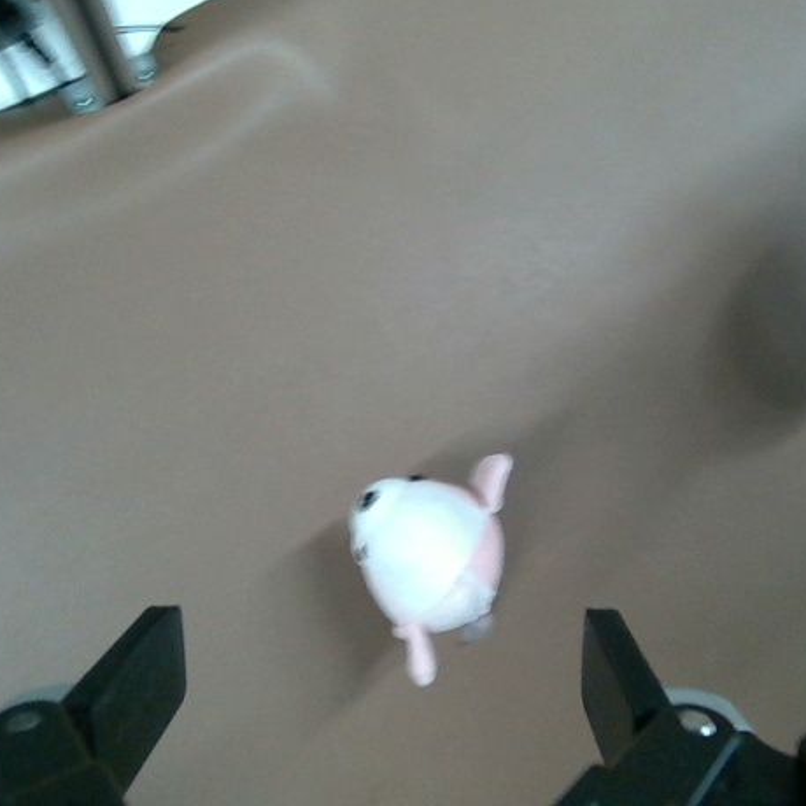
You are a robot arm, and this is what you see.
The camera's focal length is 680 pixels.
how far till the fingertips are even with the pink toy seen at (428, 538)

About 31.1cm

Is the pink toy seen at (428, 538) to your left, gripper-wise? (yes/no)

No

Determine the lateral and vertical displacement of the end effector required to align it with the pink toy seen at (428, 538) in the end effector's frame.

1.0cm right, then 6.8cm down

